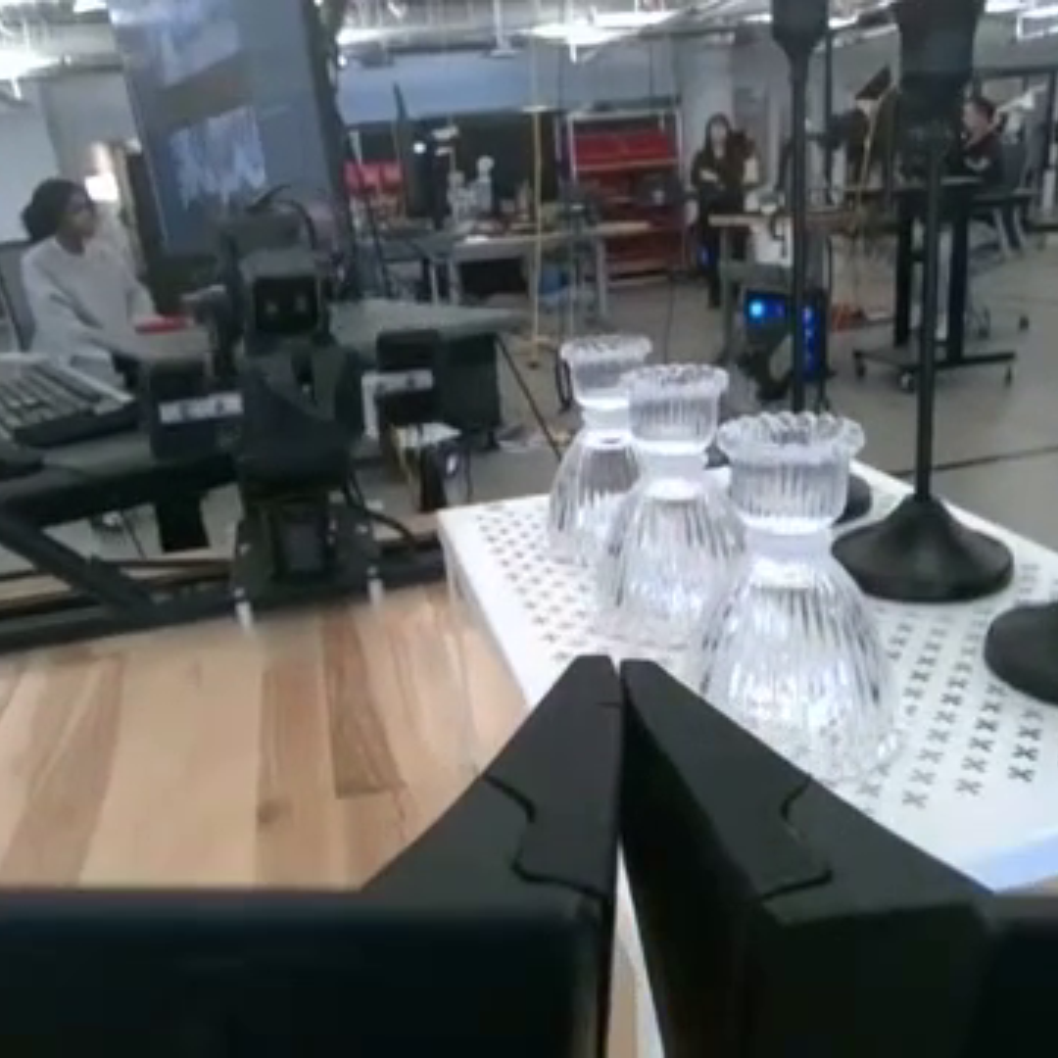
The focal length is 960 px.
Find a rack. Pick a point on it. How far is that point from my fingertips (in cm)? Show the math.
Where the fingertips would meet: pixel (620, 695), depth ≈ 10.9 cm
Rack: pixel (621, 142), depth ≈ 470.6 cm
Ahead = object depth − fingertip depth = 470.6 − 10.9 = 459.7 cm
Right of the fingertips ≈ 45.4 cm
Down from the fingertips ≈ -193.9 cm
Straight-line distance = √(ahead² + right² + down²) = √(459.7² + 45.4² + (-193.9)²) = 501.0 cm
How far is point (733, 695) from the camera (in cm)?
27.1
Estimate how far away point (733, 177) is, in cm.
486.5
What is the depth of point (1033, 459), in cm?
344.0
